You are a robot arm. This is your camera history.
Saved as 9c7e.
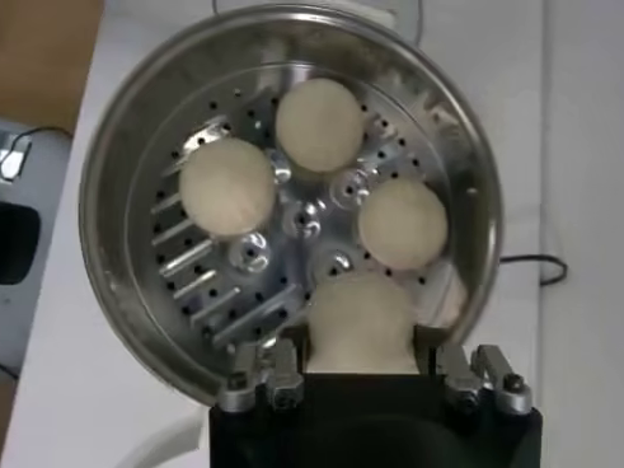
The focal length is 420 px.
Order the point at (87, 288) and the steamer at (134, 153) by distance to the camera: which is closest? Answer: steamer at (134, 153)
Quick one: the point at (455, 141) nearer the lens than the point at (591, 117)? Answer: yes
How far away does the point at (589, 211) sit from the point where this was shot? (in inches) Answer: 21.2
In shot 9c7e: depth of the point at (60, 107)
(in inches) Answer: 48.7
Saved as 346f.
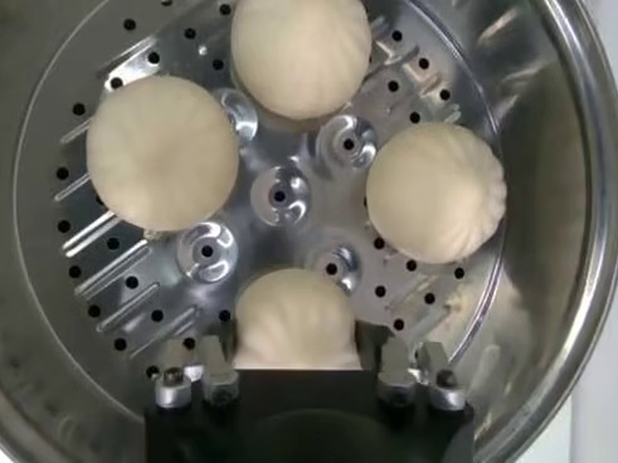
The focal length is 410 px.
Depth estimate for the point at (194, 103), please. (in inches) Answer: 7.4
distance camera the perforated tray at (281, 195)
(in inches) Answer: 9.0
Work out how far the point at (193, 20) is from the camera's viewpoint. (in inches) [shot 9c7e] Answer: 21.1
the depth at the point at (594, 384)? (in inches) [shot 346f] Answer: 17.2
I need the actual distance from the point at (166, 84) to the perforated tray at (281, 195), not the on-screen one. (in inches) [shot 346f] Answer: 3.2
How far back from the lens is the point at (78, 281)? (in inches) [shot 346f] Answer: 8.2
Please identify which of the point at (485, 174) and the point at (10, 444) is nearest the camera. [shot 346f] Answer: point at (10, 444)
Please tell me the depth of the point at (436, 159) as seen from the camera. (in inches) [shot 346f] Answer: 8.2
